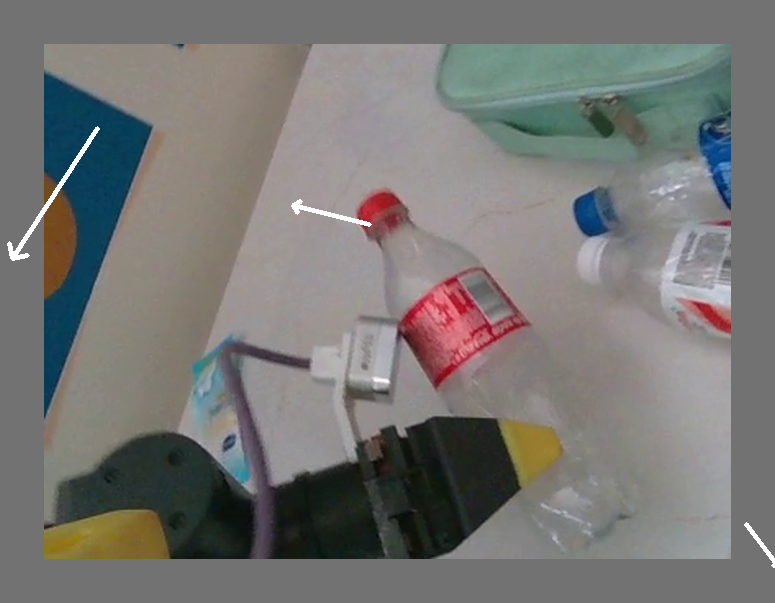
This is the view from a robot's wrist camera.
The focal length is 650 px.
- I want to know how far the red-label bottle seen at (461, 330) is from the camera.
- 13.3 inches
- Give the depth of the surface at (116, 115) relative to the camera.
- 32.0 inches
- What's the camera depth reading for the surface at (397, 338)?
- 13.9 inches
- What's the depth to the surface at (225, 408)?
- 28.8 inches
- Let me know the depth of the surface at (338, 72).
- 32.0 inches
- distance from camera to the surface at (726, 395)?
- 13.9 inches
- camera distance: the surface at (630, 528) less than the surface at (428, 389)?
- yes
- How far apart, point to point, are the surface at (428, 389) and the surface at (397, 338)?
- 7.4 inches
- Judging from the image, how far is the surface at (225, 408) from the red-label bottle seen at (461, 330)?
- 18.2 inches
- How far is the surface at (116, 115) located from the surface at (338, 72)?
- 10.6 inches
